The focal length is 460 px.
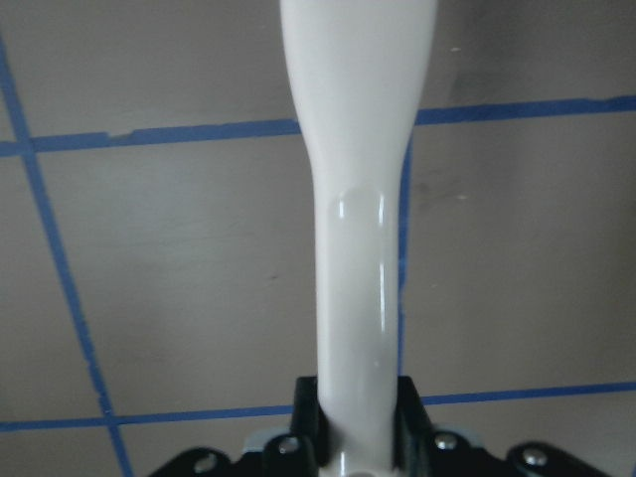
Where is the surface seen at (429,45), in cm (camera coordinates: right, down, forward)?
(3.1, -5.4, 12.8)

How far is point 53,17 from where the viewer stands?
0.27 m

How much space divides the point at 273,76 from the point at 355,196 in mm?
185

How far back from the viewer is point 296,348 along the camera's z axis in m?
0.37

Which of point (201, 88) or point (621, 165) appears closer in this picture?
point (201, 88)

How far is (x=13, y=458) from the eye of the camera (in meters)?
0.42

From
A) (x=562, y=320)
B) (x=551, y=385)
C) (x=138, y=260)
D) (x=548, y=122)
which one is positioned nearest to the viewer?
(x=548, y=122)

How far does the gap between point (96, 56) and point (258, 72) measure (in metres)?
0.10

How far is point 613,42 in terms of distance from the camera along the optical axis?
10.98 inches

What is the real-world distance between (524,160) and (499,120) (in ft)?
0.11

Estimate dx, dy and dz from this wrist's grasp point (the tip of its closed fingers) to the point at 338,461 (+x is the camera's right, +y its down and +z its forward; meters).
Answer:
(-0.007, 0.007, -0.026)

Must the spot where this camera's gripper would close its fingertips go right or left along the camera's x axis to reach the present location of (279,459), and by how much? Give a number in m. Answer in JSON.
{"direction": "left", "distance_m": 0.021}

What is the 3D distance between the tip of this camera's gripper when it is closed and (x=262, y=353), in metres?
0.22

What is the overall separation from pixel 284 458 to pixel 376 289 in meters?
0.05

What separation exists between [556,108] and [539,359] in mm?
204

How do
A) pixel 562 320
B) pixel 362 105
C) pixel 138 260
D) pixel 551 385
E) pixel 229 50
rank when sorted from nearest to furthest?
pixel 362 105 < pixel 229 50 < pixel 138 260 < pixel 562 320 < pixel 551 385

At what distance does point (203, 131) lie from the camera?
29.7 centimetres

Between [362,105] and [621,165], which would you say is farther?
[621,165]

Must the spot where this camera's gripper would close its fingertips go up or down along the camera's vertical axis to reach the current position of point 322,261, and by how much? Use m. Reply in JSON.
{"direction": "up", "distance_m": 0.052}

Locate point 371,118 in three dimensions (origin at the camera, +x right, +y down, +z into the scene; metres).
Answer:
(0.014, -0.032, 0.121)

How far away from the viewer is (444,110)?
0.29 metres

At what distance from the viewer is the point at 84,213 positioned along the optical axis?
1.045 ft

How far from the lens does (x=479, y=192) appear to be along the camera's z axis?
318 millimetres

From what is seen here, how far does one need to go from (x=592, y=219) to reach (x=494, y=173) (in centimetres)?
8.4

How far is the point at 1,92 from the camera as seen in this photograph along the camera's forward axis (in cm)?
28.4

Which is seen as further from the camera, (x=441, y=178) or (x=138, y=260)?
(x=138, y=260)

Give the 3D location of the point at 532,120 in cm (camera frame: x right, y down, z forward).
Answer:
(13.8, -7.7, 29.8)
